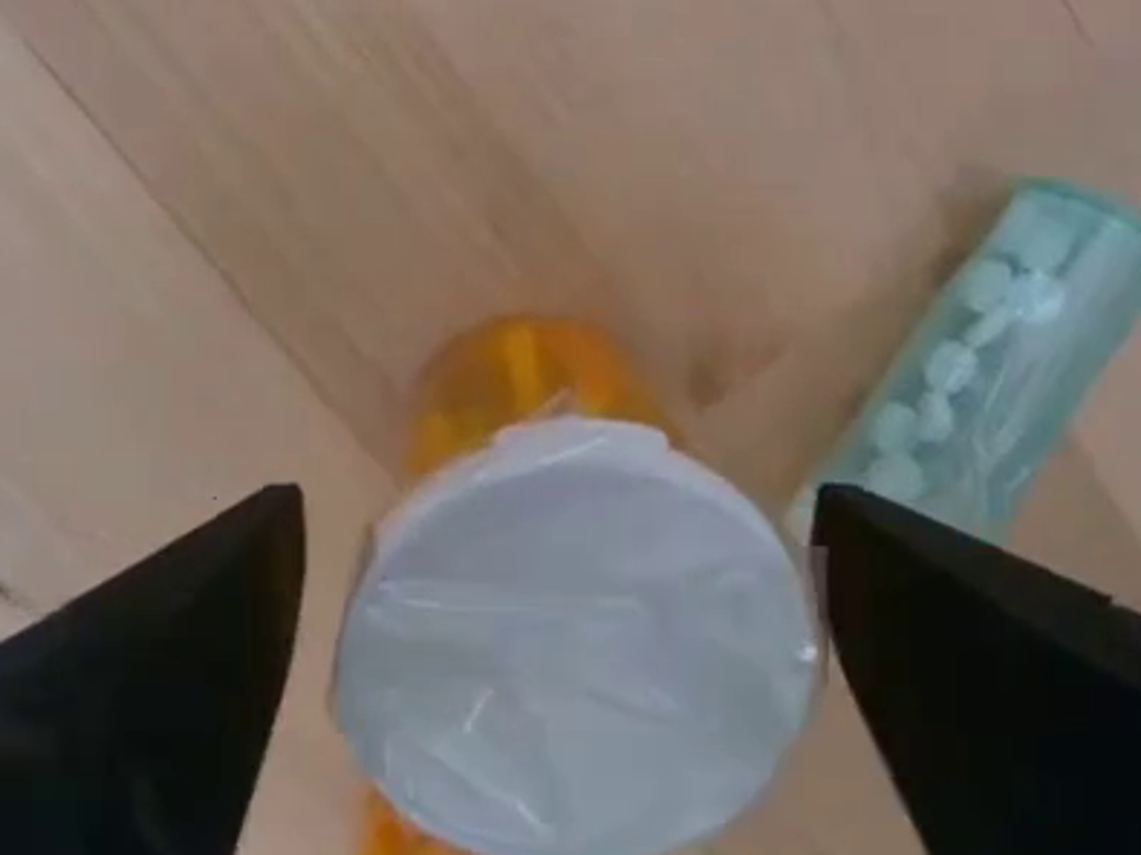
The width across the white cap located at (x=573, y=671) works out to 0.044 m.
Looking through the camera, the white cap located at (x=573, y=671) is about 0.087 m away.
